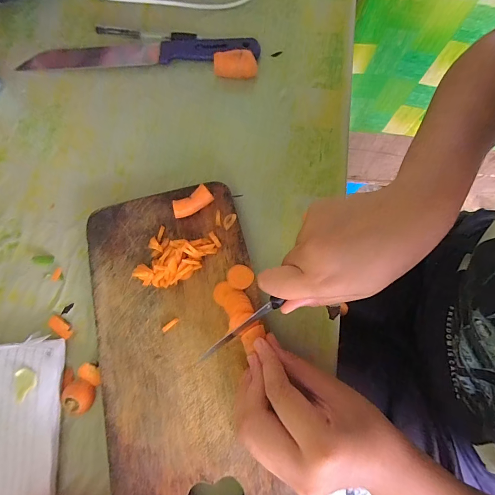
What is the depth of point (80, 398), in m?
0.241
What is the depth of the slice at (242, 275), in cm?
26.0
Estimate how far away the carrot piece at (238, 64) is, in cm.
33.2
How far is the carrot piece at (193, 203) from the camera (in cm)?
27.5
